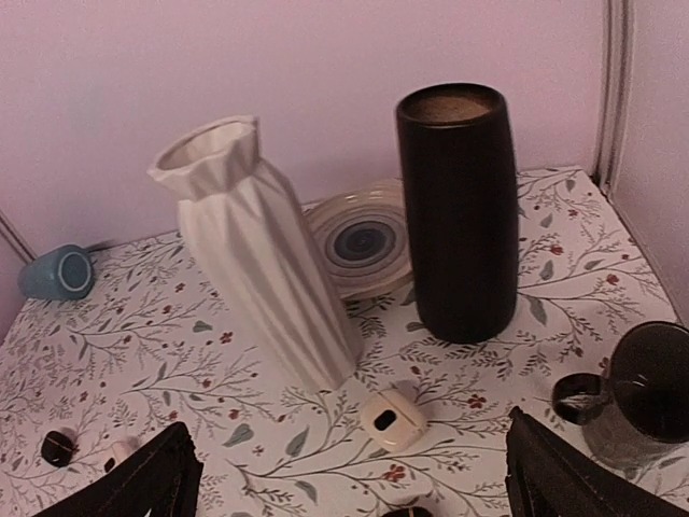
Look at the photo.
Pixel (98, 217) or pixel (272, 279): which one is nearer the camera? Pixel (272, 279).
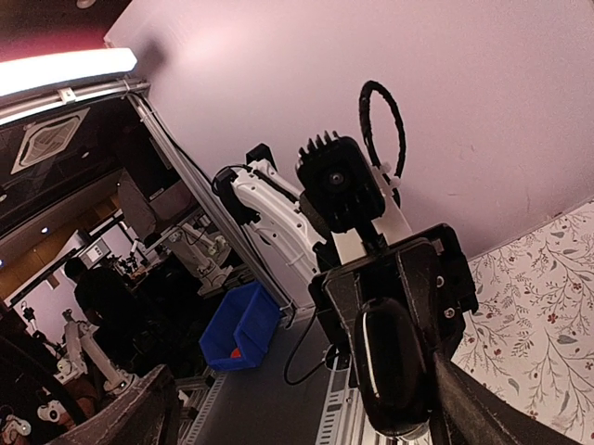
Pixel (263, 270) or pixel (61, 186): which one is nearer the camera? Pixel (263, 270).
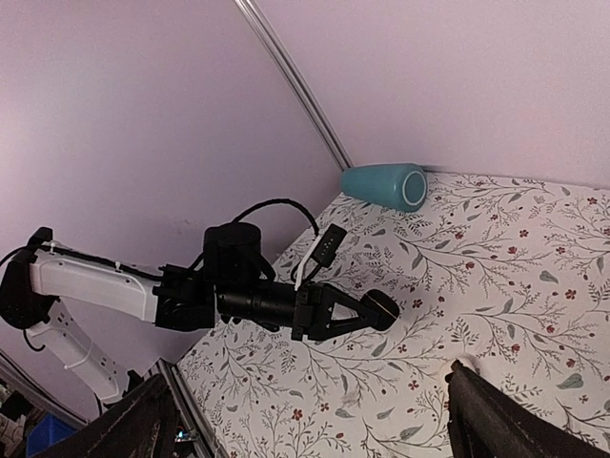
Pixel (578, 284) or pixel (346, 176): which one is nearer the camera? Pixel (578, 284).
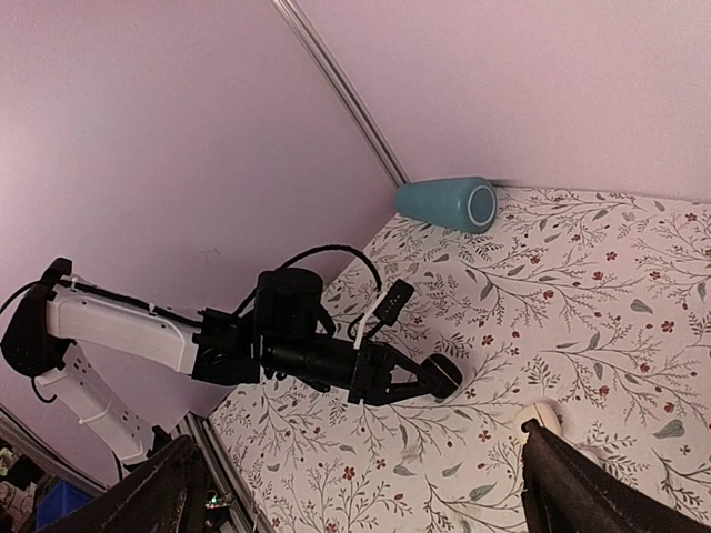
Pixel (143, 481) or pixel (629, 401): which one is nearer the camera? Pixel (143, 481).
